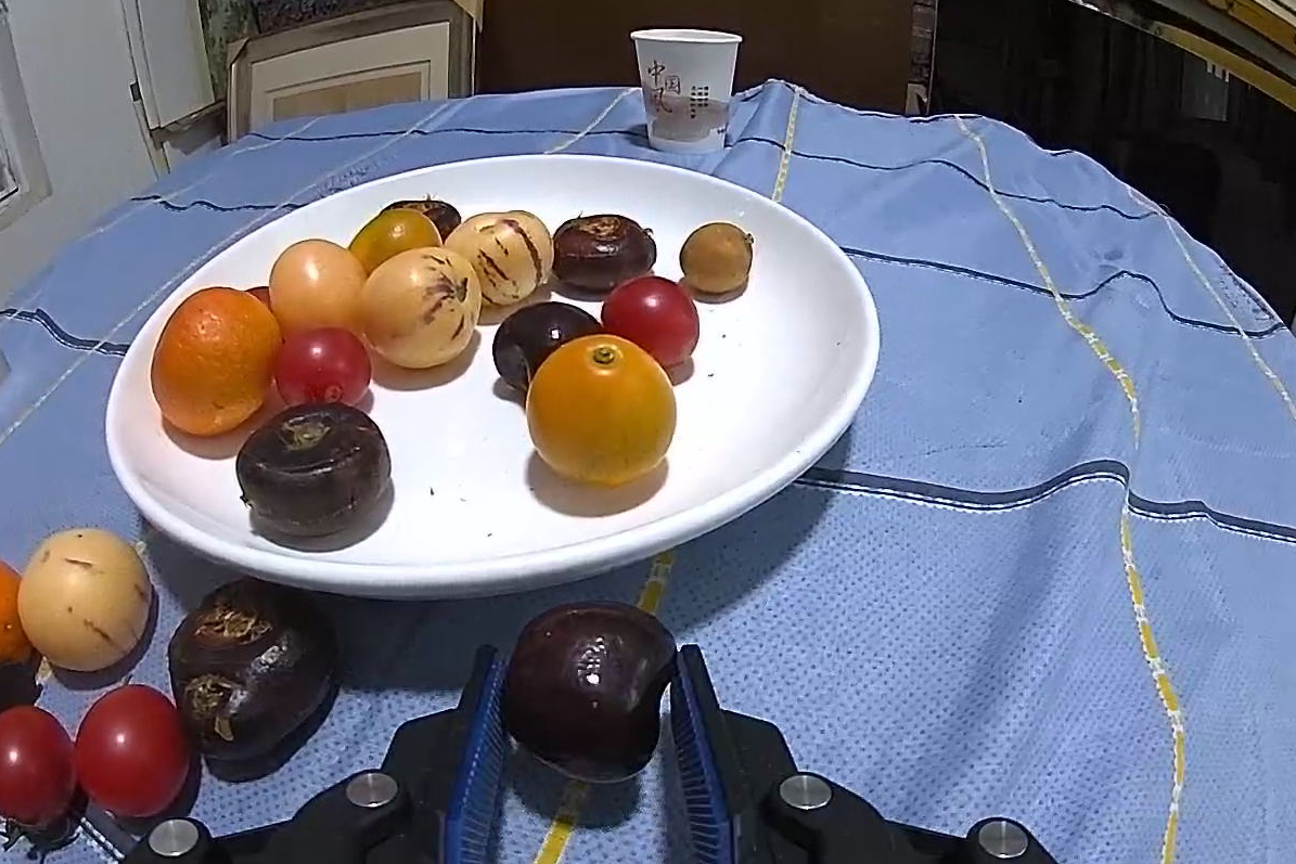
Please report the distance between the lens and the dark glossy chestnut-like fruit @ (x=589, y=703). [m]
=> Estimated at 0.107 metres.
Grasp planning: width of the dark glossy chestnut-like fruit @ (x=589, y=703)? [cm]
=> I'd put it at 2.8 centimetres.
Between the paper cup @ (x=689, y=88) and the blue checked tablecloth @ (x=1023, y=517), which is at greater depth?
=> The paper cup, I'd say.
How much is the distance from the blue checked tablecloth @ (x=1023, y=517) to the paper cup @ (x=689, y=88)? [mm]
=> I get 342 millimetres.
